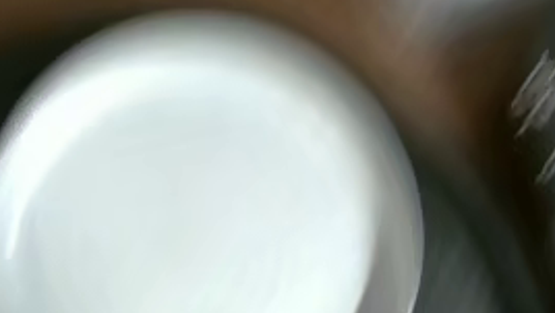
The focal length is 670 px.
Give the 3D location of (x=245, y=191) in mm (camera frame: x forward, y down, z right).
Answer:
(292, 16, -14)

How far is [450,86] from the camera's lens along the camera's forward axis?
293 millimetres

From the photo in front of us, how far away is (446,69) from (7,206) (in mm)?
199

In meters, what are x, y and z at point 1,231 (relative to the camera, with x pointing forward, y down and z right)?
(0.288, 0.033, -0.122)

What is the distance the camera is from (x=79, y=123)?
0.292m

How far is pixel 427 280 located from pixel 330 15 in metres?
0.122

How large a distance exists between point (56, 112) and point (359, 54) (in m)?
0.133

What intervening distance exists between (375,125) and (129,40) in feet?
0.377

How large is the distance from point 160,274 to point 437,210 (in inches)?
4.82

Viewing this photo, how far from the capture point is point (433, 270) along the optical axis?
28.7 cm

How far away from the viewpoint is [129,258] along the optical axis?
0.294 m

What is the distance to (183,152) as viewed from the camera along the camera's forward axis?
0.965ft

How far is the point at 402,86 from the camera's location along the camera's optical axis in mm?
295

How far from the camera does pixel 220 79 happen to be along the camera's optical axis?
29.4 centimetres

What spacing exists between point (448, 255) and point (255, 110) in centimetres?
10.2

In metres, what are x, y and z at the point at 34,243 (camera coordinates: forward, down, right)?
(0.294, 0.039, -0.109)

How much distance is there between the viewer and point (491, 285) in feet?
0.912

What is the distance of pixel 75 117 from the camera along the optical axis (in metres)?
0.290
